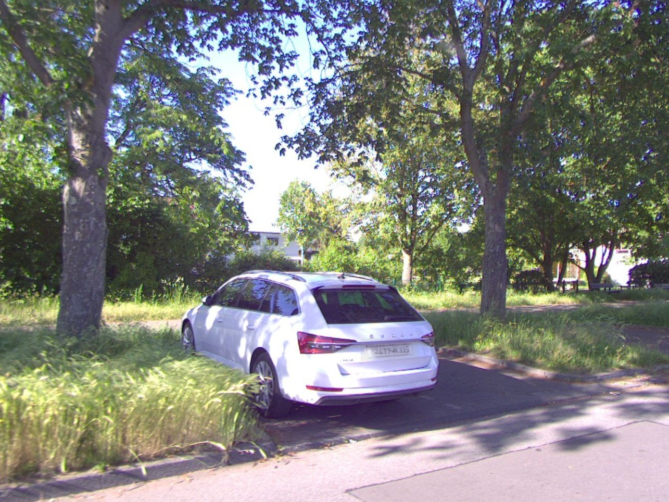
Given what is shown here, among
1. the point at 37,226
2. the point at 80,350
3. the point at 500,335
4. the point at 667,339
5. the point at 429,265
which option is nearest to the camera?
the point at 80,350

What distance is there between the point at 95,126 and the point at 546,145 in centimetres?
833

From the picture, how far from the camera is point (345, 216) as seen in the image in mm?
21034

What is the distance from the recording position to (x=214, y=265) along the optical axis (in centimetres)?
1669

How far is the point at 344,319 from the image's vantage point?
15.9 feet

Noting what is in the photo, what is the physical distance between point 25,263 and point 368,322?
41.3 feet

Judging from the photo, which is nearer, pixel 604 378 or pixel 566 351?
pixel 604 378

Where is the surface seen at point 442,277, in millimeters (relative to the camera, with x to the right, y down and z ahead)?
(4675, 1133, 22649)

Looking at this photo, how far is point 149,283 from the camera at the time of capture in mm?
15471

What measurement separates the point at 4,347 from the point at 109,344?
121cm

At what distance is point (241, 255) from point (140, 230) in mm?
4364

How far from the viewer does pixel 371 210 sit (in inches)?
922

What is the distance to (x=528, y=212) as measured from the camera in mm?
26795

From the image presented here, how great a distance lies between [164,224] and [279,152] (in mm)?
8018

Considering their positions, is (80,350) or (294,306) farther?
(80,350)

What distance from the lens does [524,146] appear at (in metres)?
10.1

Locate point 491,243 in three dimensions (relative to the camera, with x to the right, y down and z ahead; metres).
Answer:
(3.16, -0.14, 10.64)

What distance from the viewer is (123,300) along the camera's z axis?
1487 centimetres

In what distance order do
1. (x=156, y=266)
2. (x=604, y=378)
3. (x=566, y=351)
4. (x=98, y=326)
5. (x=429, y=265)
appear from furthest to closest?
(x=429, y=265)
(x=156, y=266)
(x=566, y=351)
(x=604, y=378)
(x=98, y=326)

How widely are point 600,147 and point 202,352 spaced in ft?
35.4

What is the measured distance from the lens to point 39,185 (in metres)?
13.2

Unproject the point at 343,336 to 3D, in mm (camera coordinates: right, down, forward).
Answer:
(74, 766, 4760)

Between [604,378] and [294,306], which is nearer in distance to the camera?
[294,306]
